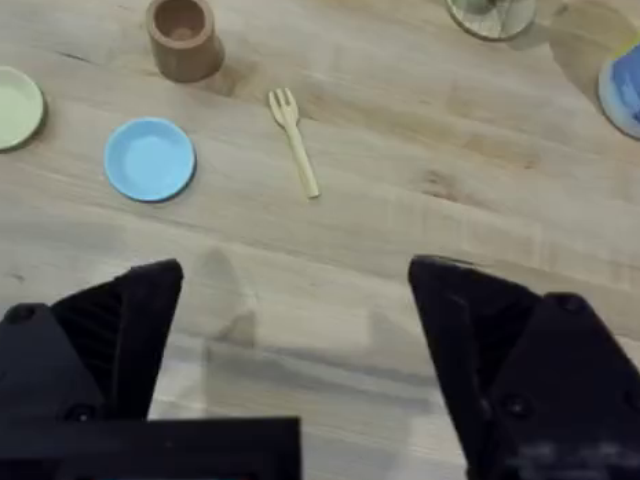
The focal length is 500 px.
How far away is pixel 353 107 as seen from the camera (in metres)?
0.501

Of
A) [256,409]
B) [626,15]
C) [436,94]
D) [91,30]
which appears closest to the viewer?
[256,409]

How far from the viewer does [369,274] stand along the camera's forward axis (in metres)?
0.469

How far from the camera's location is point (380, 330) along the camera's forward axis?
46.0cm

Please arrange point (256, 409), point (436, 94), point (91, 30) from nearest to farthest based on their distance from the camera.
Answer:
point (256, 409), point (91, 30), point (436, 94)

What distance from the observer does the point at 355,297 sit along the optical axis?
46.2 centimetres

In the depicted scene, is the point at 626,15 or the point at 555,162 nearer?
the point at 555,162

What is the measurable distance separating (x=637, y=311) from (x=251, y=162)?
1.329 feet

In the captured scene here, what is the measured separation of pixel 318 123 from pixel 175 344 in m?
0.247

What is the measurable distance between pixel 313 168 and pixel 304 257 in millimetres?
87

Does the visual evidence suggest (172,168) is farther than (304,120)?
No

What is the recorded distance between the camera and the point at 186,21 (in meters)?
0.444

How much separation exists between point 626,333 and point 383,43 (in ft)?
1.232

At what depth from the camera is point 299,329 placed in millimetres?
447

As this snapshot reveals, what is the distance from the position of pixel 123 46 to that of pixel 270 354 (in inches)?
12.67

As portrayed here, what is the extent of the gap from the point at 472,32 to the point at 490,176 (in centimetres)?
15.9

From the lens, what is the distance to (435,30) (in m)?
0.539

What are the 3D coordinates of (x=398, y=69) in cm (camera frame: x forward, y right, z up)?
(52.0, 8.0, 17.5)

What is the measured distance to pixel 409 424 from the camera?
0.448 metres

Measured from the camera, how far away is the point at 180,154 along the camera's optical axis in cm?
45.1

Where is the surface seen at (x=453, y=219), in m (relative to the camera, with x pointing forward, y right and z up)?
(0.497, 0.129, 0.020)

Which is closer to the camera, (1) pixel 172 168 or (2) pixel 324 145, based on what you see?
(1) pixel 172 168

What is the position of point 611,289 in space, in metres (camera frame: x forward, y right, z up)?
(0.513, 0.286, -0.049)
